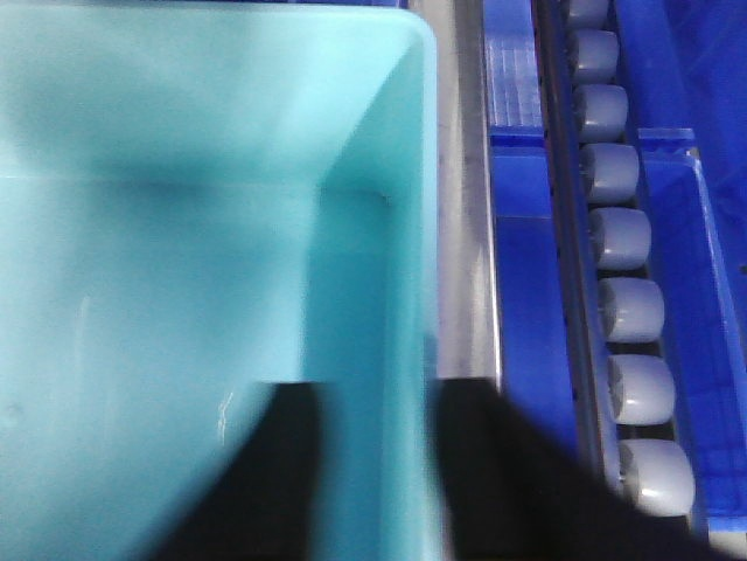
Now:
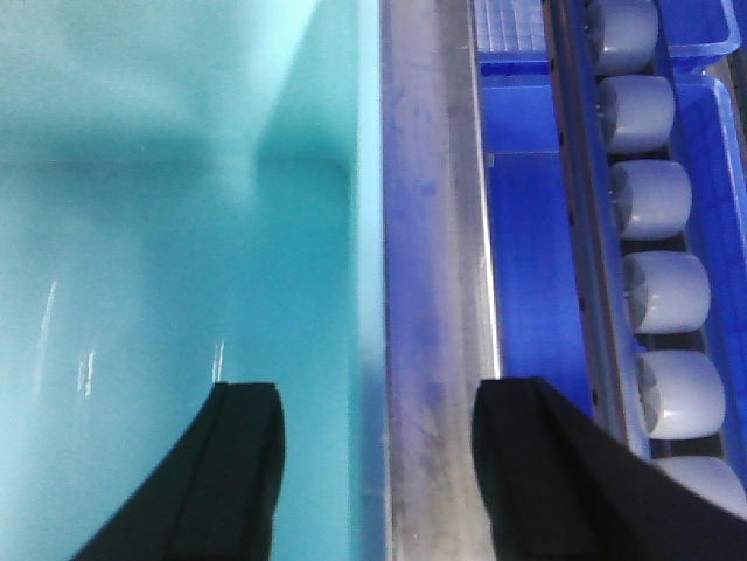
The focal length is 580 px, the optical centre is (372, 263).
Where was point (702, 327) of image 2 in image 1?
[659, 339]
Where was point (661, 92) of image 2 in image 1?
[629, 156]
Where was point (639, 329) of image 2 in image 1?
[609, 337]
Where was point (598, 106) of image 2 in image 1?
[580, 166]
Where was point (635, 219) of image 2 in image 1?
[607, 251]
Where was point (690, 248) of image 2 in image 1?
[651, 277]
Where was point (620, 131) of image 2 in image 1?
[597, 185]
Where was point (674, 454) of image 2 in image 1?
[636, 436]
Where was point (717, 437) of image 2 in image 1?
[670, 424]
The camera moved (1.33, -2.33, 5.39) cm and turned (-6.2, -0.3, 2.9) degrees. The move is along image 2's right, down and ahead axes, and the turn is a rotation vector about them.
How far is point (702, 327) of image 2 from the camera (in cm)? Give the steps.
Same point in image 1: (659, 339)
Lens distortion: small
With the camera's turn undone = (659, 339) rotated by (6.2, 0.3, -2.9) degrees = (663, 261)
Disparity in y = 261 − 327 = -66 px
Pixels from centre = 261 − 263 = -2 px
Depth = (focal length × move down − pixels from centre × move ahead) ÷ disparity = (580 × (-2.33) − (-2) × 5.39) ÷ (-66) = (-1351.4 − (-10.78)) ÷ (-66) = -1340.62 ÷ (-66) = 20.3 cm
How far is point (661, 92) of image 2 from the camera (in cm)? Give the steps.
Same point in image 1: (629, 156)
Lens distortion: small
With the camera's turn undone = (629, 156) rotated by (6.2, 0.3, -2.9) degrees = (632, 76)
Disparity in x = 632 − 661 = -29 px
Pixels from centre = 632 − 372 = 260 px
Depth = (focal length × move right − pixels from centre × move ahead) ÷ disparity = (580 × 1.33 − 260 × 5.39) ÷ (-29) = (771.4 − 1401.4) ÷ (-29) = -630 ÷ (-29) = 21.7 cm
